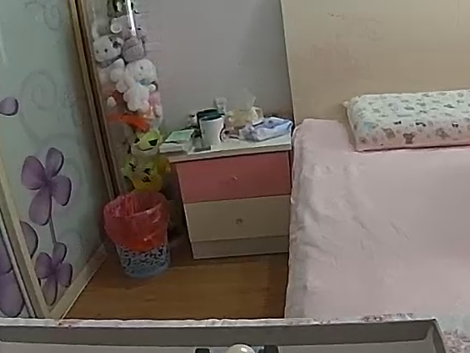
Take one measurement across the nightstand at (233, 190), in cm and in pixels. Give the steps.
True size ~ 47.0 cm
Opposite edges: (229, 139), (238, 255)
Size in the image = sqrt((238 - 229)**2 + (255 - 139)**2) = 116 px
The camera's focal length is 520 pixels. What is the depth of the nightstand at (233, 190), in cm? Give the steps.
Depth = focal length * true size / size in the image = 520 * 47.0 / 116 = 210.7 cm
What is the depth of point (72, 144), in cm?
204.0
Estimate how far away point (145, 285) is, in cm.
200.6
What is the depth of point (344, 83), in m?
2.016
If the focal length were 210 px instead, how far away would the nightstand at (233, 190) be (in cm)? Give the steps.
Depth = focal length * true size / size in the image = 210 * 47.0 / 116 = 85.1 cm
